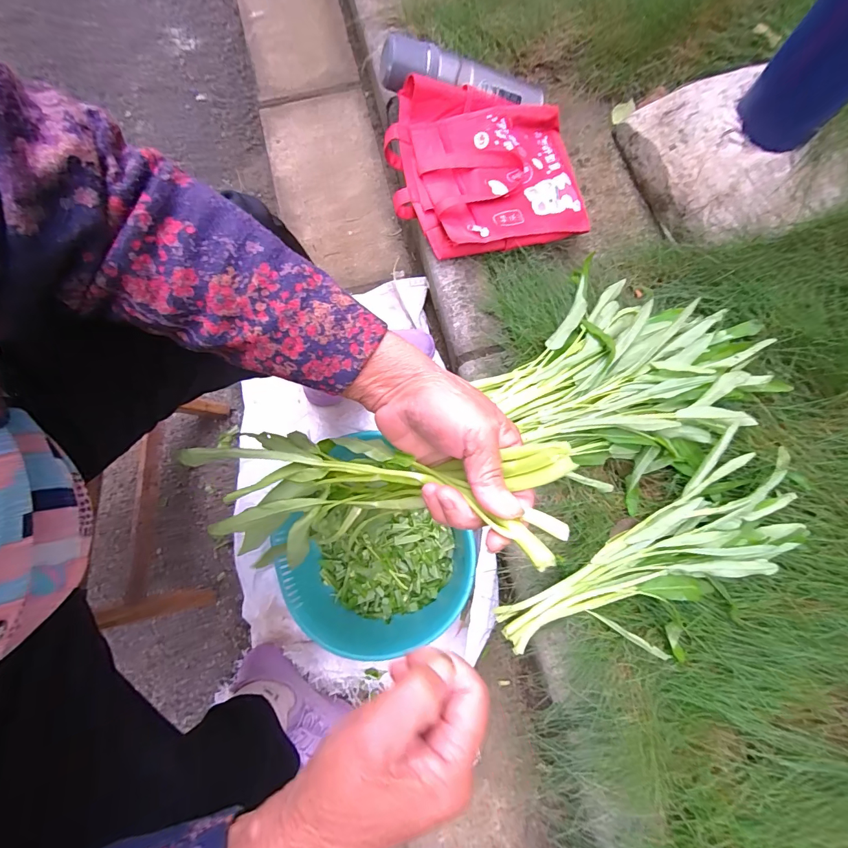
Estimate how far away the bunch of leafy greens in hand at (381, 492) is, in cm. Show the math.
Edges: (179, 455), (572, 472)
Physical size: about 28.7 cm
Size in pixels = sqrt((572 - 179)^2 + (472 - 455)^2) = 393 px
Focal length: about 390 px
Distance from the camera = focal length * physical size / size in pixels = 390 * 28.7 / 393 = 28.5 cm
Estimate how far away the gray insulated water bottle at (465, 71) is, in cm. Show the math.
Edges: (380, 56), (544, 102)
Physical size: about 28.4 cm
Size in pixels = sqrt((544 - 380)^2 + (102 - 56)^2) = 170 px
Distance from the camera = focal length * physical size / size in pixels = 390 * 28.4 / 170 = 65.2 cm
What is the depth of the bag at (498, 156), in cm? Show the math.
Edges: (388, 163), (571, 165)
Physical size: about 29.6 cm
Size in pixels = sqrt((571 - 388)^2 + (165 - 163)^2) = 183 px
Distance from the camera = focal length * physical size / size in pixels = 390 * 29.6 / 183 = 63.1 cm
